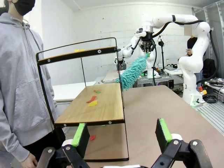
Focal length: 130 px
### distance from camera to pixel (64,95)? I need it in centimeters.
It's about 114.8 centimeters away.

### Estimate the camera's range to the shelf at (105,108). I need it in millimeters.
394 millimeters or so.

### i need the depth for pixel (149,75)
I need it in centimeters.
Its depth is about 207.4 centimeters.

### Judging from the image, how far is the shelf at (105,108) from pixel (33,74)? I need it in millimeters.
Just about 363 millimeters.

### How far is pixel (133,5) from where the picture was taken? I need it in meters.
About 3.103 meters.

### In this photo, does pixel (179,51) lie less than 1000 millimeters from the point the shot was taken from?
no

